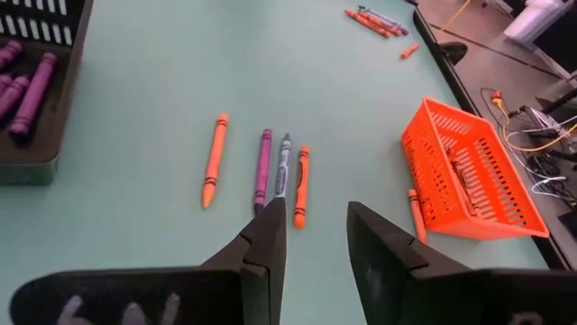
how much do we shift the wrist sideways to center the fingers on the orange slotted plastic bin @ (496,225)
right by 17.9 centimeters
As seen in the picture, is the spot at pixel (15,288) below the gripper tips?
yes
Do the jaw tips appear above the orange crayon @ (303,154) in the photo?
no
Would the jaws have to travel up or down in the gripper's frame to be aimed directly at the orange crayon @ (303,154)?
down
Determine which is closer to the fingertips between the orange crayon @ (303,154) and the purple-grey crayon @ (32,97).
the orange crayon
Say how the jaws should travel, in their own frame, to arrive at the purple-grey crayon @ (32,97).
left by 19.2 centimeters, up by 2.7 centimeters and forward by 10.8 centimeters
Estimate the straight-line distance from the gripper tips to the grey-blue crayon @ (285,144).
17.0 centimeters
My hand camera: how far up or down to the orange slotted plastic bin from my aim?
down by 9.5 centimeters
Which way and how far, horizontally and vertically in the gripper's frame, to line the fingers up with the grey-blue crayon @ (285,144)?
left by 1.9 centimeters and down by 2.5 centimeters
